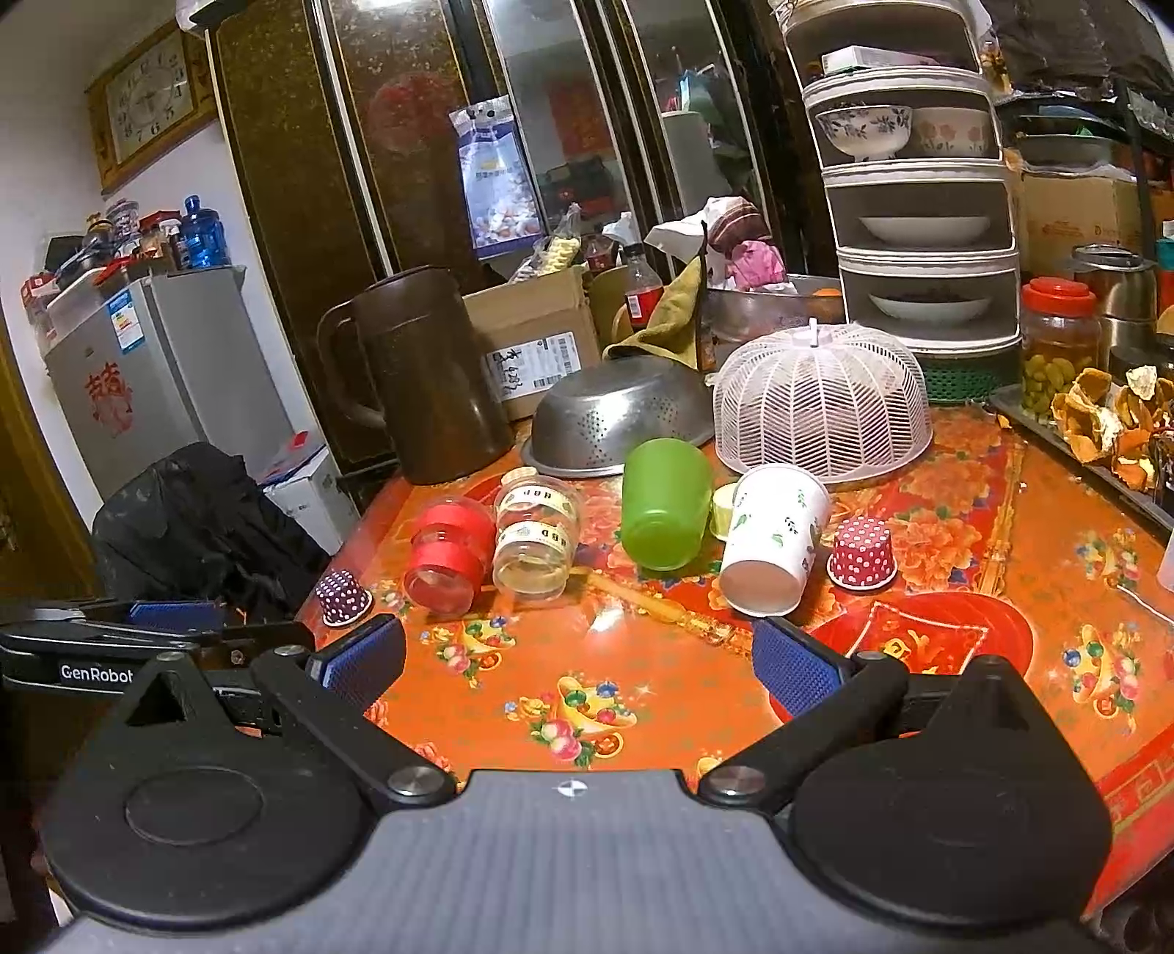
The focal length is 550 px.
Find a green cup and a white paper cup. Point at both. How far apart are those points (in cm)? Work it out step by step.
Green cup: pixel (665, 503), depth ≈ 36.2 cm
White paper cup: pixel (770, 540), depth ≈ 29.5 cm
Offset in the image plane ≈ 5.5 cm
Depth offset = 36.2 - 29.5 = 6.7 cm
Distance = √(offset in the image plane² + depth offset²) = √(5.5² + 6.7²) = 8.7 cm
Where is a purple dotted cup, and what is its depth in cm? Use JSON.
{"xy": [342, 598], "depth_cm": 41.8}
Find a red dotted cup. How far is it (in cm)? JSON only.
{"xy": [860, 552], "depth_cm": 29.9}
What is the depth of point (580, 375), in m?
0.65
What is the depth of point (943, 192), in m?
0.40
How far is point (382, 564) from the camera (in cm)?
50.9
